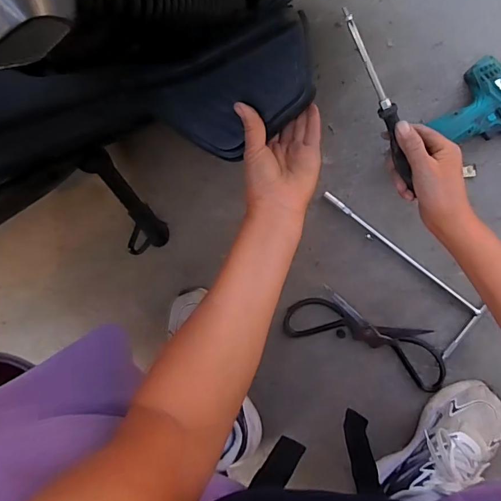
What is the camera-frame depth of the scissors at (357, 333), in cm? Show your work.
Edges: (287, 308), (446, 372)
True size across the view ≈ 26.0 cm
Apparent size = √((446 - 287)² + (372 - 308)²) = 171 px
Focal length ≈ 410 px
Distance = focal length · true size / apparent size = 410 · 26.0 / 171 = 62.3 cm
